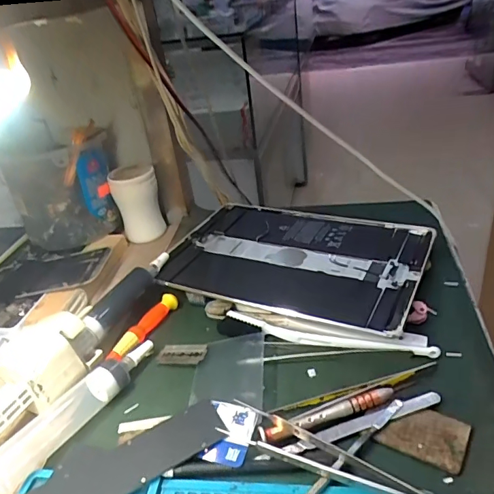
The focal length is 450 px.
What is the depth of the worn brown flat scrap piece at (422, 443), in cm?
27.8
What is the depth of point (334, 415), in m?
0.290
